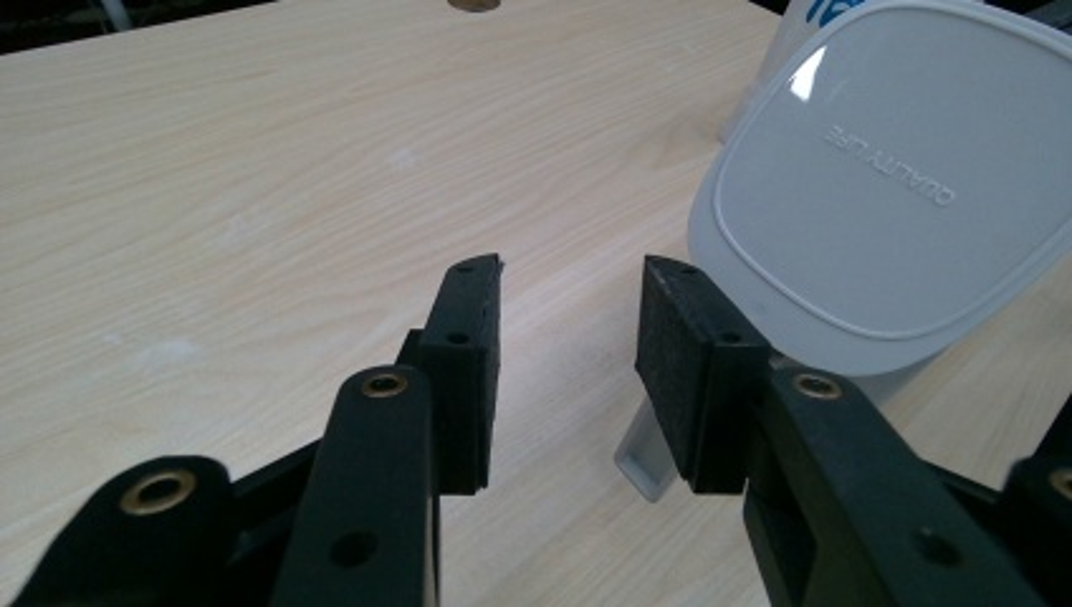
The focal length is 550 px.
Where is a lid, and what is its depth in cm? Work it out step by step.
Position in the image: (881, 221)
Edges: (793, 58), (1018, 290)
Size in pixels = sqrt((1018 - 793)^2 + (290 - 58)^2) = 323 px
True size: about 8.9 cm
Distance = focal length * true size / size in pixels = 550 * 8.9 / 323 = 15.2 cm
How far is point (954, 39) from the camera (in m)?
0.149
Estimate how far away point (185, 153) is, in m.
0.328
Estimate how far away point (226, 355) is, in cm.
24.1
